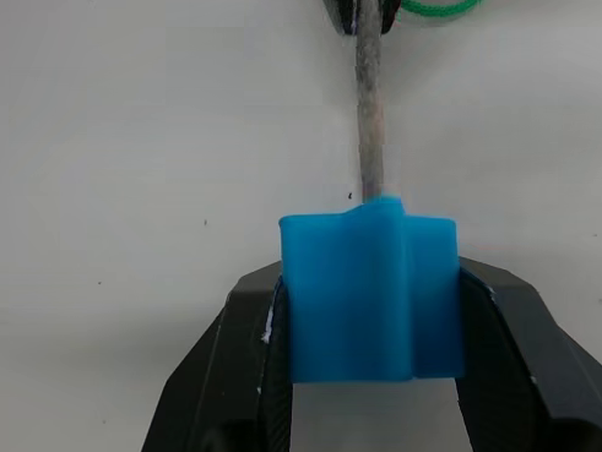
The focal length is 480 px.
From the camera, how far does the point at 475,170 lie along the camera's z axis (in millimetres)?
105

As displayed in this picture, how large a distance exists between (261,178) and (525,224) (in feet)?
0.192

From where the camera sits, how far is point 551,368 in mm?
59

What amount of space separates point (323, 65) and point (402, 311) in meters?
0.064

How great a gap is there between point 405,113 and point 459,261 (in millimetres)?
42

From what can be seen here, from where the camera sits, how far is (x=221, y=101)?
0.371 ft

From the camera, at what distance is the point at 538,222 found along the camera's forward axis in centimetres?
10.2

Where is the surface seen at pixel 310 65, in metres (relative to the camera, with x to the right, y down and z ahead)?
(0.002, -0.037, 0.113)

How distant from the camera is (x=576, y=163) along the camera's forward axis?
4.13 inches

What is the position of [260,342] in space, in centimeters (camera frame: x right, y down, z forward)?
(-0.6, 1.6, 6.6)

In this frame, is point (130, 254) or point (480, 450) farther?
point (130, 254)

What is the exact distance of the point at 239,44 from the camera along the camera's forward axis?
116 mm

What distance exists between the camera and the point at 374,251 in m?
0.078

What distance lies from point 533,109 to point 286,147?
0.058m

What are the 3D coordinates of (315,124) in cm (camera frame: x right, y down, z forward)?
(0.3, -2.3, 10.9)

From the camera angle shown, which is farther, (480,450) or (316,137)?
(316,137)

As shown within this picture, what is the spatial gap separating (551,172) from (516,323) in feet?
0.177

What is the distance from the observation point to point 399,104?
0.358 ft

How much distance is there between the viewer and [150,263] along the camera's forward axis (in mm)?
105

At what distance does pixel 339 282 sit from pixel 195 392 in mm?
29

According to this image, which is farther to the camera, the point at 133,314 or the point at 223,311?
the point at 133,314
